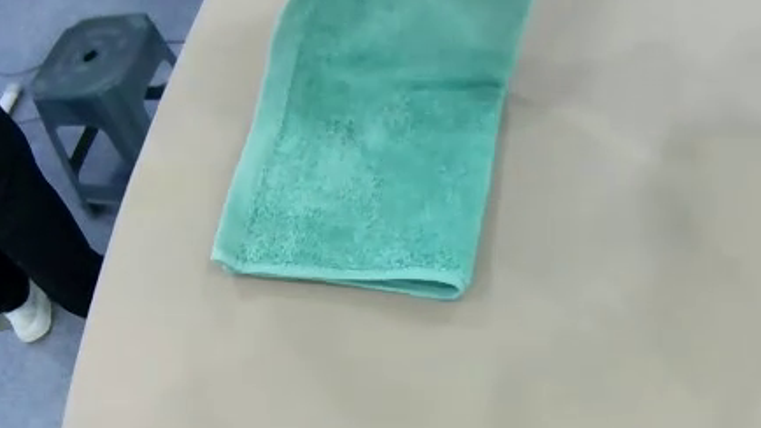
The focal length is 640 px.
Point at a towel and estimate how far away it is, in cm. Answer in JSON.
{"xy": [362, 178], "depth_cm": 43.5}
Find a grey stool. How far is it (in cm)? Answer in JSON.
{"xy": [93, 79], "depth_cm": 115.9}
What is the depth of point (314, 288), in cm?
39.9
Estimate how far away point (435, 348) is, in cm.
37.8
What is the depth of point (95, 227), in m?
1.494
